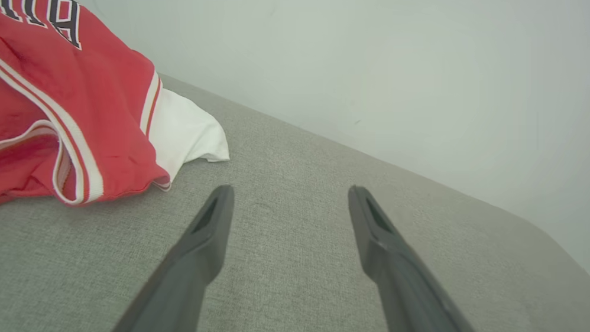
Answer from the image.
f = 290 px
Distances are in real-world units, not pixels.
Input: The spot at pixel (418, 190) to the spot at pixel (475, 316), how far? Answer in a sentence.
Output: Measured in 3D, the distance from the spot at pixel (418, 190) to the spot at pixel (475, 316) is 22.1 cm.
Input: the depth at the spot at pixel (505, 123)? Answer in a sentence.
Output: From where the picture was taken, the spot at pixel (505, 123) is about 71.5 cm away.
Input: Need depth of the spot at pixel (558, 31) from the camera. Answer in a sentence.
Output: As far as I can tell, the spot at pixel (558, 31) is 61.5 cm from the camera.
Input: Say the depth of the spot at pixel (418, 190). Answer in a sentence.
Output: The spot at pixel (418, 190) has a depth from the camera of 46.6 cm.
